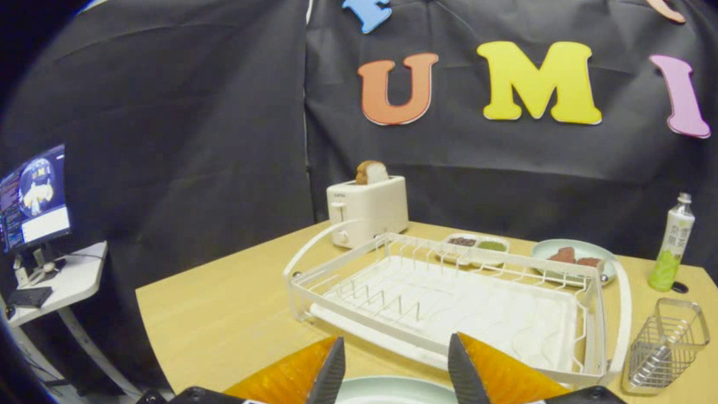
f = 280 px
Estimate the distance from the camera to the spot at pixel (637, 198). Tell me briefly. Looks like 47.7cm.
Give me the depth of the spot at pixel (450, 220). Tell me briefly. Roughly 86.6cm.
From the viewpoint of this shot, is the spot at pixel (365, 143) under 200cm away? yes
Looking at this photo, would you say the spot at pixel (473, 382) is nearer to the camera than the spot at pixel (265, 115)? yes
